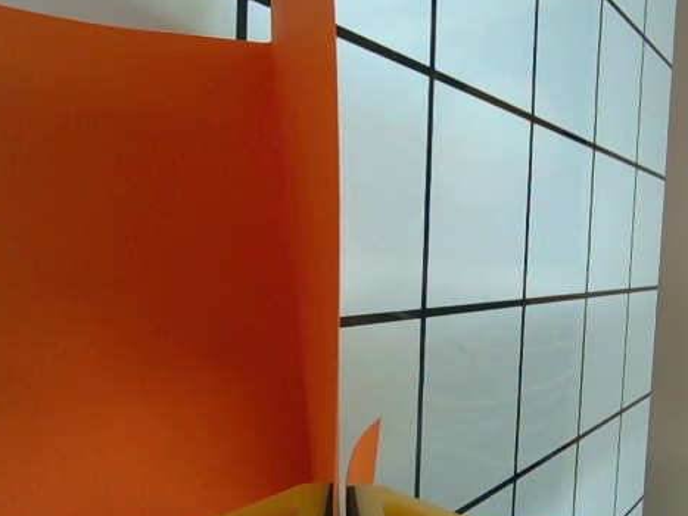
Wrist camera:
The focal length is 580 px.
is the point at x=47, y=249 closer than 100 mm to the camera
No
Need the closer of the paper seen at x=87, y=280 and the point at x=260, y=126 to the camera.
The paper seen at x=87, y=280, I think.
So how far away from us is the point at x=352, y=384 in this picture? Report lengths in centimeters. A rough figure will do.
The point at x=352, y=384 sits about 21 cm away.
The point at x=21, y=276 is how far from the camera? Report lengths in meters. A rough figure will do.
It's 0.12 m away.
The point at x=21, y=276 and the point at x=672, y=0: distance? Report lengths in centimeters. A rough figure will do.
Approximately 59 cm.
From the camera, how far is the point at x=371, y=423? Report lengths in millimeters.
I'd say 223 mm.
